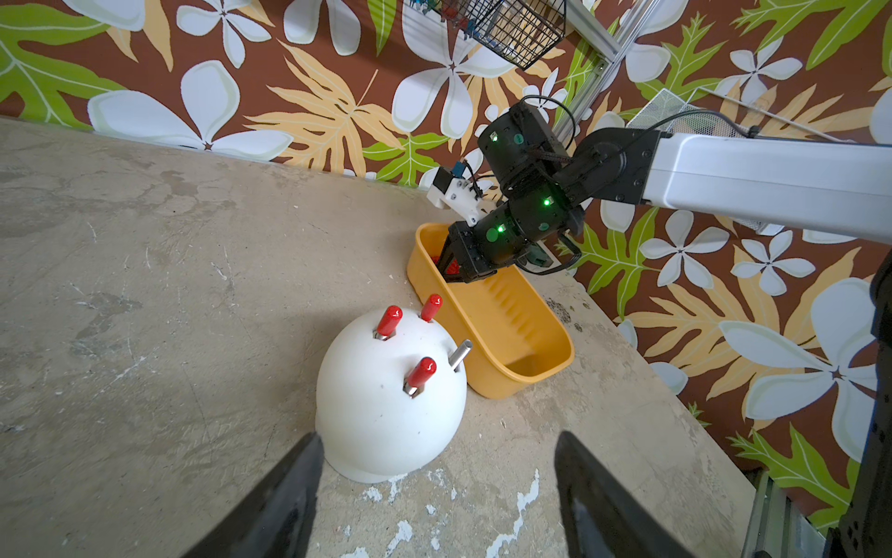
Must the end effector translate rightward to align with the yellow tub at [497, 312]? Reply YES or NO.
YES
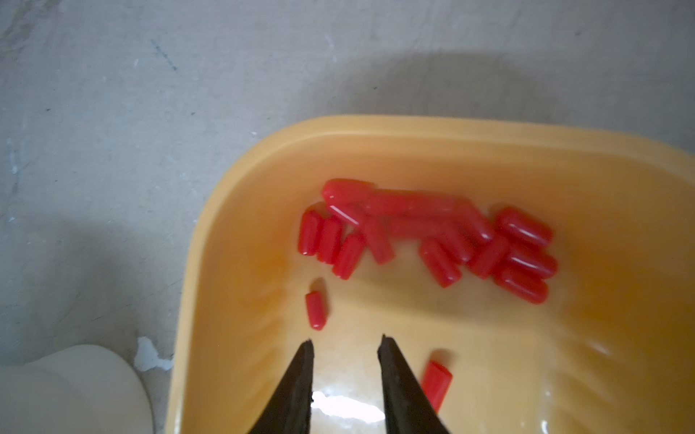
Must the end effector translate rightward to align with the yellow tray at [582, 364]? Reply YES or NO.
YES
